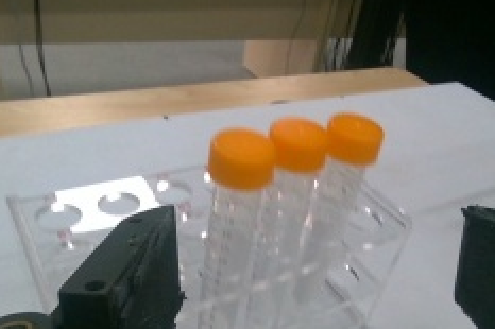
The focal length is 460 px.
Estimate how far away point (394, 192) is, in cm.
36.7
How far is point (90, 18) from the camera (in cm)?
137.2
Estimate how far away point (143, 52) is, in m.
2.336
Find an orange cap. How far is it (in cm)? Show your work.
Pixel: (243, 151)
Edge pixels: (209, 158), (272, 158)
Apparent span = 272 - 209 = 63 px
Real span ≈ 1.9 cm
Depth = focal length × real span / apparent span = 460 × 1.9 / 63 = 13.9 cm
